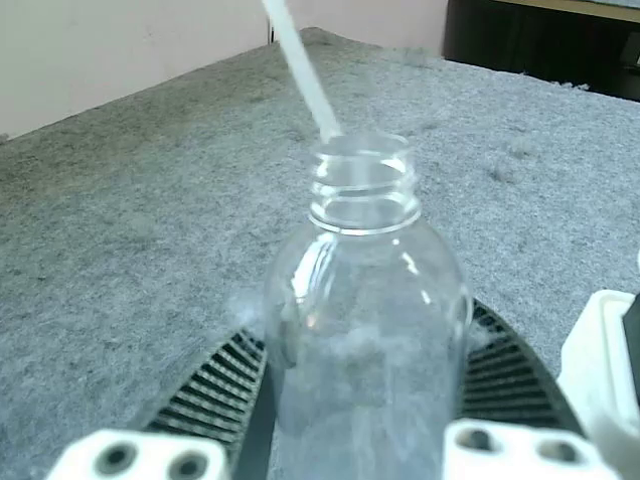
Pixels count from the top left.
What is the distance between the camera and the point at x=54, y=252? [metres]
About 0.312 m.

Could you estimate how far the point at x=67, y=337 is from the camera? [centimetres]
About 25.7 cm.

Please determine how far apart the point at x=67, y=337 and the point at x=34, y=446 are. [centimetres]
About 6.3 cm.

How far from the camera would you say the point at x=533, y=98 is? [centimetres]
About 52.1 cm.

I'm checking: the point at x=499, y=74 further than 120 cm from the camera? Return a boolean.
False

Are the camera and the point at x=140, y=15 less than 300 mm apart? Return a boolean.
False

